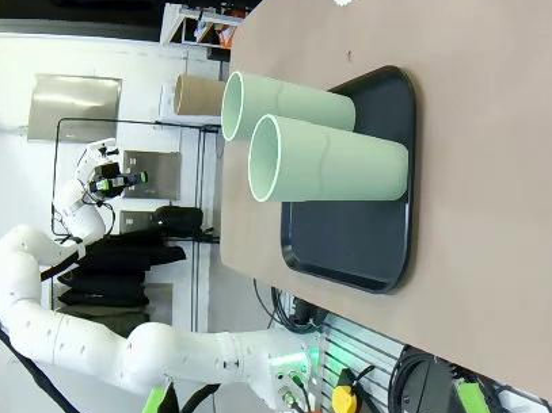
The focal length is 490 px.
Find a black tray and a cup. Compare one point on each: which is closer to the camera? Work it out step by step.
Black tray: at (351, 244), depth ≈ 63.1 cm
Cup: at (252, 96), depth ≈ 54.3 cm
Compare the depths: 54.3 < 63.1
Answer: cup
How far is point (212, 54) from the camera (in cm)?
383.5
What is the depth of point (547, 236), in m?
0.358
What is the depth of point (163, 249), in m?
4.034
